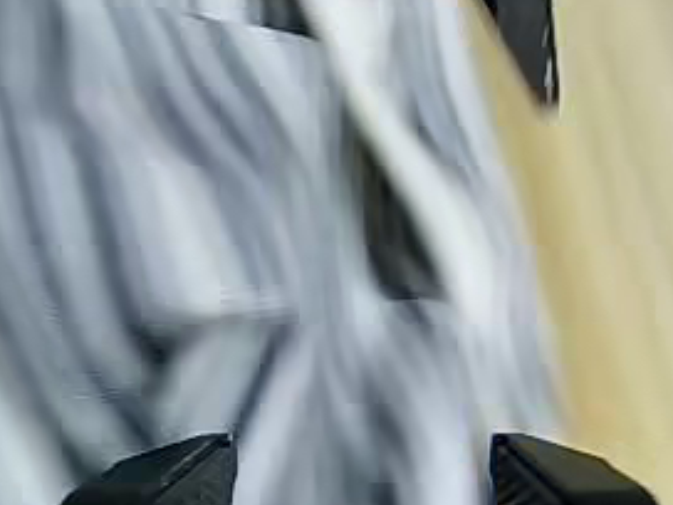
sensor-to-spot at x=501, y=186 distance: 28.4 centimeters
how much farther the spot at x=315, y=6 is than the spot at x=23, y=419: 12.4 centimeters
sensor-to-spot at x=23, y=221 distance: 13.4 centimeters
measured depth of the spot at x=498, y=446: 9.5 centimeters
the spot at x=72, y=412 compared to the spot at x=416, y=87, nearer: the spot at x=72, y=412
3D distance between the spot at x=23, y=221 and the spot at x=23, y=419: 3.6 centimeters
